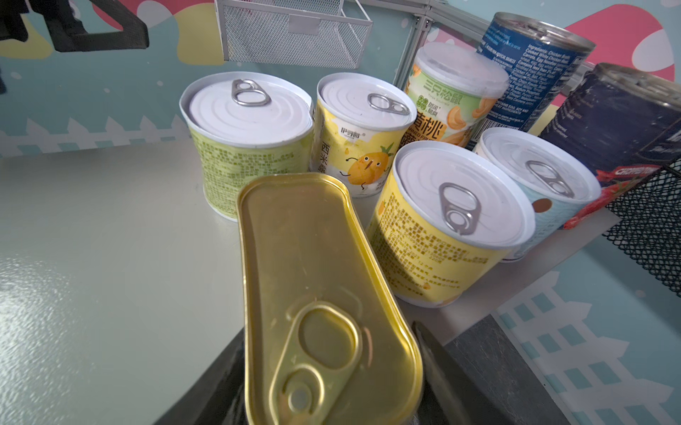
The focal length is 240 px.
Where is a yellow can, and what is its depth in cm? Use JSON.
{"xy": [247, 115], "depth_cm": 13.4}
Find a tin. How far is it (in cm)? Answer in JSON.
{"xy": [334, 368], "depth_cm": 6.9}
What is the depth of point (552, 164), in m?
0.16
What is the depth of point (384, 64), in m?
0.67
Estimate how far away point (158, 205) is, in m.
0.16
